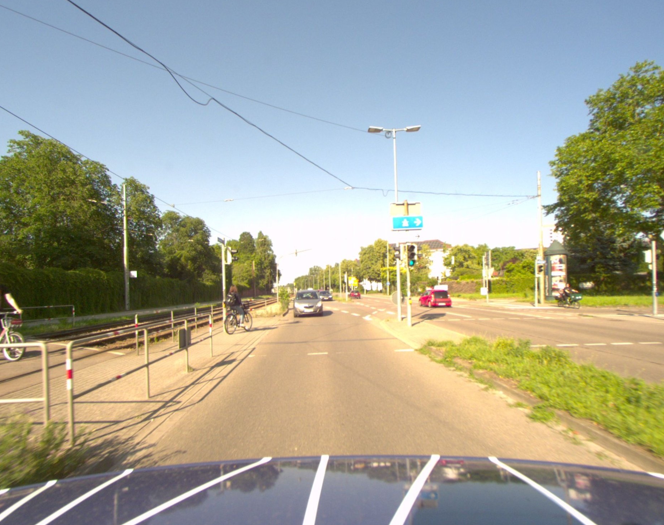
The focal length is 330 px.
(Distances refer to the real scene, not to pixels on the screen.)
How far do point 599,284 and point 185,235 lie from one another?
189 feet

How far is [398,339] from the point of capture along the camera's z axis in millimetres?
10222

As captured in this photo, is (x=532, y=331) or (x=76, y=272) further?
(x=76, y=272)

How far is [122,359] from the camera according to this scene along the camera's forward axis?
769cm

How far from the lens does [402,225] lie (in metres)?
12.5

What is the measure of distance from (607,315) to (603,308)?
20.5 feet

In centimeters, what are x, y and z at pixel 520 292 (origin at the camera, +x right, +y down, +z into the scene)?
(2494, 412, 4361)

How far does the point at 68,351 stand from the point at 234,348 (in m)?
4.65

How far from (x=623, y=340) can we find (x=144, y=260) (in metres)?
39.5

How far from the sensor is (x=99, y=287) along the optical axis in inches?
928

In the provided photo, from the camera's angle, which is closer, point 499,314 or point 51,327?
point 51,327

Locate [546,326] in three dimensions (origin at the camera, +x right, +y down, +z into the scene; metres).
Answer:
(8.41, 2.56, 12.82)

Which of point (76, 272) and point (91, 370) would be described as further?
point (76, 272)

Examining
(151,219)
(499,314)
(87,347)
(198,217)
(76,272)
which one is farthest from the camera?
(198,217)

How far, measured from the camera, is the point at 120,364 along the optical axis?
7165mm

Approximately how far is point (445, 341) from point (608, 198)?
3551 centimetres

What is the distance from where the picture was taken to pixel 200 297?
45.3m

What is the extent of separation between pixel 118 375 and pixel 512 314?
18.8 m

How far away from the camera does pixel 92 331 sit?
46.3 ft

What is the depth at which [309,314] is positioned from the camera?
711 inches

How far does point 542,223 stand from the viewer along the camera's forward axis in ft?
89.7

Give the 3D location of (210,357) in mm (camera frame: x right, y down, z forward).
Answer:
(-2951, 2316, 7706)

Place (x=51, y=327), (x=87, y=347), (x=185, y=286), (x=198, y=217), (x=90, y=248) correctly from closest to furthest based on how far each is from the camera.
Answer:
(x=87, y=347) < (x=51, y=327) < (x=90, y=248) < (x=185, y=286) < (x=198, y=217)
